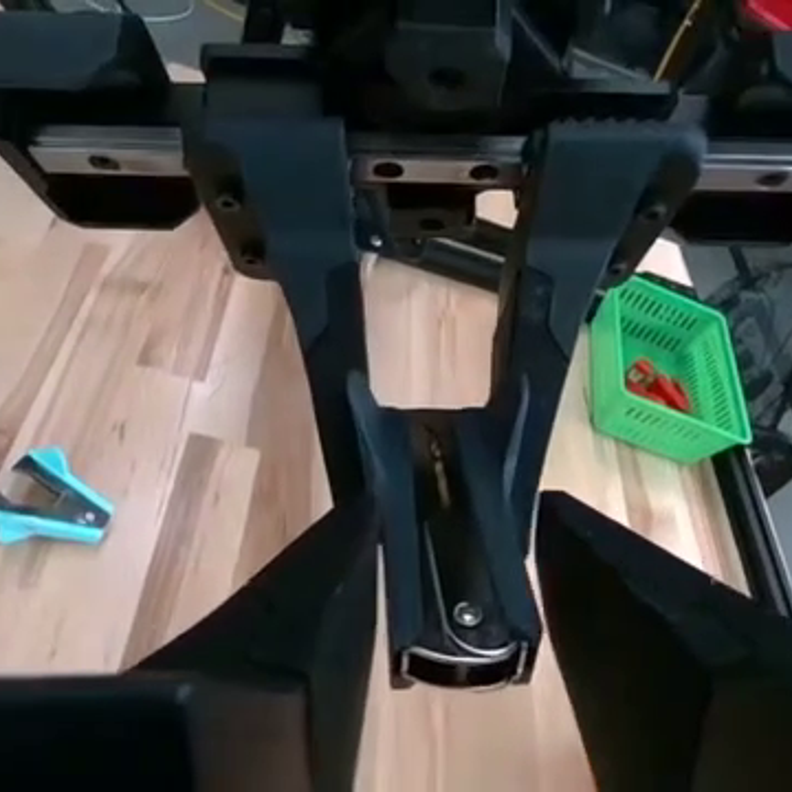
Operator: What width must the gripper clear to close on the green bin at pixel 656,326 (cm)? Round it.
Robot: Edge to edge, the green bin at pixel 656,326 spans 12 centimeters.
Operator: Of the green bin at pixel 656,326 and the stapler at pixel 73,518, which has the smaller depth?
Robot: Weighing the green bin at pixel 656,326 against the stapler at pixel 73,518 for camera distance, the nearer is the stapler.
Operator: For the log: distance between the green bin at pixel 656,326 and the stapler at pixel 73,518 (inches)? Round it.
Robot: From the green bin at pixel 656,326 to the stapler at pixel 73,518 it is 20 inches.
